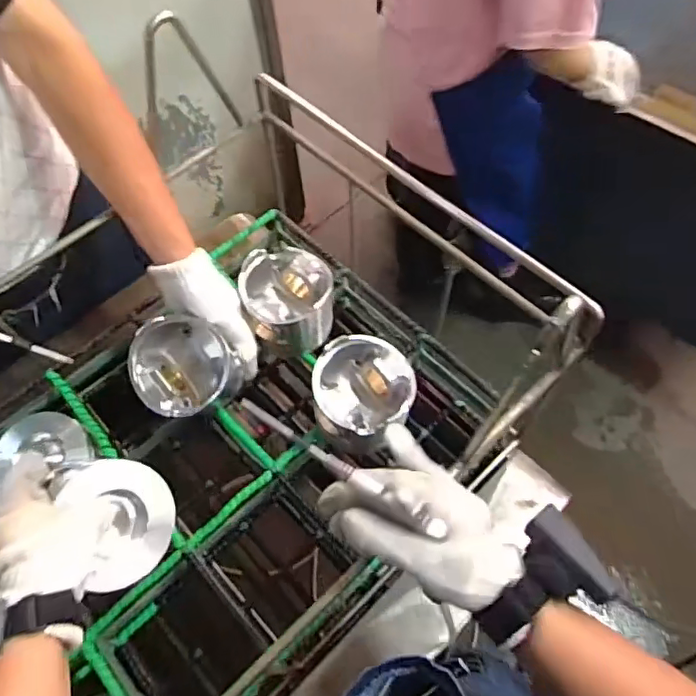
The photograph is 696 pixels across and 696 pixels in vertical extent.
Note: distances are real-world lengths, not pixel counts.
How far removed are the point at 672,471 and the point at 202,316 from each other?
130.7 cm

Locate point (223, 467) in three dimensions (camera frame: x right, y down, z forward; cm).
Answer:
(-17.2, 16.5, 78.5)

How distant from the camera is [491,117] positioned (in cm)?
115.3

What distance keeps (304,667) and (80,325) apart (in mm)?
598

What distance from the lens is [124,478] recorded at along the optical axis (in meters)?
0.523

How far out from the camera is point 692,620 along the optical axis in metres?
1.363

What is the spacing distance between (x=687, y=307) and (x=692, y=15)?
3.278 feet

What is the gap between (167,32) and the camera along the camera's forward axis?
47.24 inches

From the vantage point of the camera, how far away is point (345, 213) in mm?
1800

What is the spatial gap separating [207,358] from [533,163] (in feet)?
2.956

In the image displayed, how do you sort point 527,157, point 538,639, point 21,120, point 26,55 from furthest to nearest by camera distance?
point 527,157 → point 21,120 → point 26,55 → point 538,639

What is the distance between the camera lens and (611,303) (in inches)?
56.72

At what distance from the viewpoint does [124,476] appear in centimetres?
52.5

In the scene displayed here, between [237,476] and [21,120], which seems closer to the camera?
[21,120]

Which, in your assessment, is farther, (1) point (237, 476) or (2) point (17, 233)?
(1) point (237, 476)

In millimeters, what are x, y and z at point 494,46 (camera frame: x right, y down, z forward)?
(218, -448, 844)

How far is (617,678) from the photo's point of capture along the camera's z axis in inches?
14.19

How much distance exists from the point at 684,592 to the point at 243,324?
52.59 inches

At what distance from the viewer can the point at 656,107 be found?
187.0 cm

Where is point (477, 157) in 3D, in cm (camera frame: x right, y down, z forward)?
(28.1, -41.3, 122.9)

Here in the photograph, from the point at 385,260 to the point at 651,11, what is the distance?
45.20 inches

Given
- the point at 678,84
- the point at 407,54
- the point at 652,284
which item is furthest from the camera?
the point at 678,84
